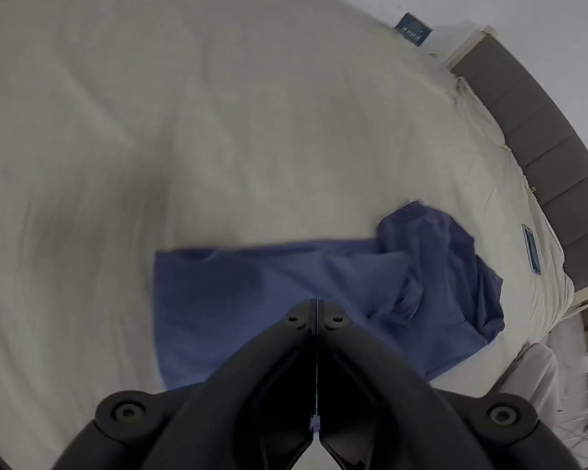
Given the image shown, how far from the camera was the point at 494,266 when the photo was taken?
0.44 m

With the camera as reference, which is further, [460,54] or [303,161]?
[460,54]

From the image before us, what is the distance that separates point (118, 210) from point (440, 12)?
1.34m

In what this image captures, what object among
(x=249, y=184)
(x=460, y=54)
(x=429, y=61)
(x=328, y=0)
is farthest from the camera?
(x=460, y=54)

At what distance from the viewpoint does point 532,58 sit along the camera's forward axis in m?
0.94

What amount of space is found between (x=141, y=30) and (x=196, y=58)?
92 millimetres

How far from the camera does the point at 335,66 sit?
42.9cm

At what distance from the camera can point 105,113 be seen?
0.649 ft

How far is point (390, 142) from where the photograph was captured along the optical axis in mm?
407

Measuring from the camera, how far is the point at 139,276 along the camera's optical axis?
6.99 inches

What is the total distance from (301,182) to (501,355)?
1.514ft

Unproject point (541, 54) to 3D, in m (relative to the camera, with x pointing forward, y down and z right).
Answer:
(0.902, -1.010, 1.495)

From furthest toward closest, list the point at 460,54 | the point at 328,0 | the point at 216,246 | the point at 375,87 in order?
the point at 460,54
the point at 328,0
the point at 375,87
the point at 216,246

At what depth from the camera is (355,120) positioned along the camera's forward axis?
1.253ft

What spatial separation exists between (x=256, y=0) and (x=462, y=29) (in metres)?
1.08

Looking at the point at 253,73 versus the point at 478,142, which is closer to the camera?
the point at 253,73

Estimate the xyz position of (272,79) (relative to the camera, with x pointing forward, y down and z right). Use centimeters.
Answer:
(32.6, -20.8, -3.2)

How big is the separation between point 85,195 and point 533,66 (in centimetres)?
207.4

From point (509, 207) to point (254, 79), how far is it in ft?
2.31

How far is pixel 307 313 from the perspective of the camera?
10.1cm

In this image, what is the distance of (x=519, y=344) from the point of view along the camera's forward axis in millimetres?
407

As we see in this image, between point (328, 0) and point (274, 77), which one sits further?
point (328, 0)

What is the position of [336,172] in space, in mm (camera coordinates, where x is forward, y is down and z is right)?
(315, -74, 50)
